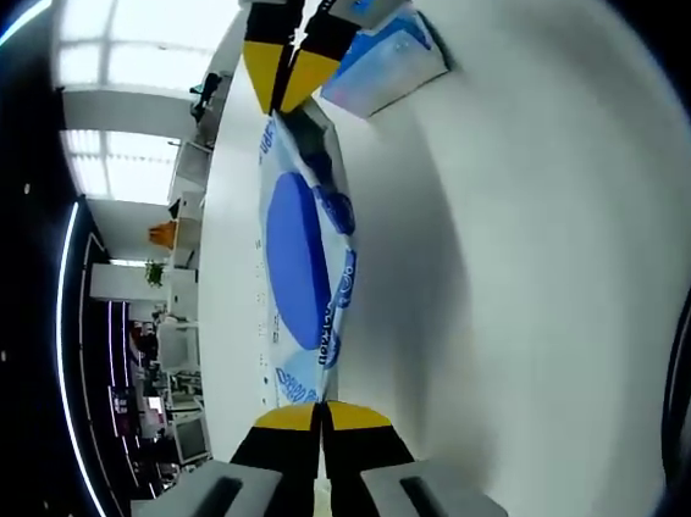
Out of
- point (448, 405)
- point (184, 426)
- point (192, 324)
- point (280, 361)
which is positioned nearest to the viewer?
point (448, 405)

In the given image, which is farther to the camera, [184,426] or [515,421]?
[184,426]

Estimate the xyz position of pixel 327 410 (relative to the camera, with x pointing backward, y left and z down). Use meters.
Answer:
(-0.093, 0.007, 0.062)

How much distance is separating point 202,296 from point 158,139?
3245 millimetres

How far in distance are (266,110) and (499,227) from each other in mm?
149

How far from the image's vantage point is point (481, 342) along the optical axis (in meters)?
0.13

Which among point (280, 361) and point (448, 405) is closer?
point (448, 405)

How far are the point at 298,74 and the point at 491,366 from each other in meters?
0.19

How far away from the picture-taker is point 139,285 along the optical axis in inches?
159.54

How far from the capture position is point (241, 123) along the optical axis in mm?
621

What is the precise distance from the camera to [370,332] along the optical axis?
0.629 feet

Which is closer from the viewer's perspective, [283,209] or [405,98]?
[283,209]

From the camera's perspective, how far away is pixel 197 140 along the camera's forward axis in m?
2.34

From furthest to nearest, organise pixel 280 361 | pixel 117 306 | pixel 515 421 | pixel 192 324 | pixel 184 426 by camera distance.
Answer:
1. pixel 117 306
2. pixel 192 324
3. pixel 184 426
4. pixel 280 361
5. pixel 515 421

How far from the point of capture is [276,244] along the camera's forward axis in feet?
0.55

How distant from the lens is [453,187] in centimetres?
15.2

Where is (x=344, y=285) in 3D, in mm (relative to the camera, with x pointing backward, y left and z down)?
(-109, 0, 12)

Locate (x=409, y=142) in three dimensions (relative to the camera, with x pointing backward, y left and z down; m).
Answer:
(-0.182, -0.050, -0.090)

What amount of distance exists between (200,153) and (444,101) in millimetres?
2995

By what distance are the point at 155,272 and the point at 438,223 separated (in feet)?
12.54

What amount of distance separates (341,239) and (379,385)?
124mm

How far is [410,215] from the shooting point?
0.18 meters

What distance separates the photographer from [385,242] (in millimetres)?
192
